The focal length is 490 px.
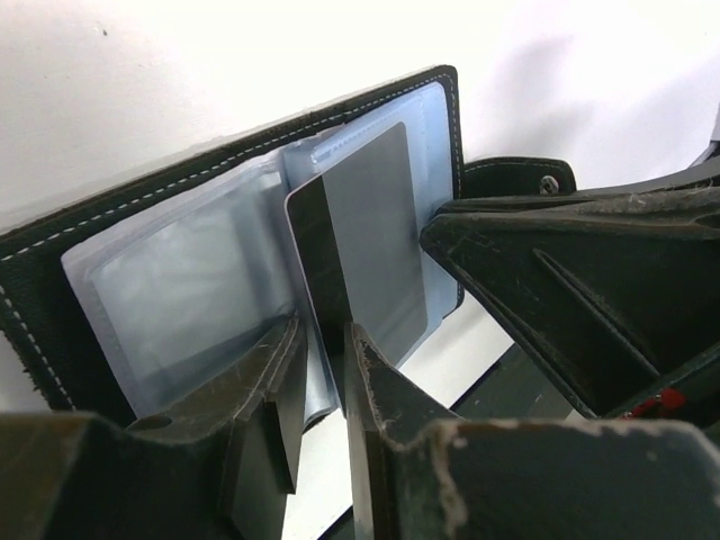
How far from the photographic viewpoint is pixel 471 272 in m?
0.164

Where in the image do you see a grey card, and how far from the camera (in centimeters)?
(375, 235), 15.7 centimeters

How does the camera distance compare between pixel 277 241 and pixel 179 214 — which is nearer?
pixel 179 214

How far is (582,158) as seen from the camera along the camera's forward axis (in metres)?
0.296

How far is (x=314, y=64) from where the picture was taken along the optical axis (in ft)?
0.442

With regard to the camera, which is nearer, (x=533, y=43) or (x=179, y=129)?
(x=179, y=129)

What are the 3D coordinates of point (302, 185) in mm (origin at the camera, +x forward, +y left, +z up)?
(129, 16, 22)

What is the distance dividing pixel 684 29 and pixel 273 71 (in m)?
0.386

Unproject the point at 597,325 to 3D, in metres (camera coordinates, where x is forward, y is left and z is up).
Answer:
(0.152, -0.073, -0.017)

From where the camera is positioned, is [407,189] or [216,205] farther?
[407,189]

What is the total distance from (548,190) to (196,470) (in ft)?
0.577

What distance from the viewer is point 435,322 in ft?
0.666

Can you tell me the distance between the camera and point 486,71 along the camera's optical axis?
198mm

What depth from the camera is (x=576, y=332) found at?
0.155 m

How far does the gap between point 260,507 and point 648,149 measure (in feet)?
1.367

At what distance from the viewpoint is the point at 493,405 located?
299 millimetres

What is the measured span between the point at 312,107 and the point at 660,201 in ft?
0.340

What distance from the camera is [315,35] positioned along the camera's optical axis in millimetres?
132
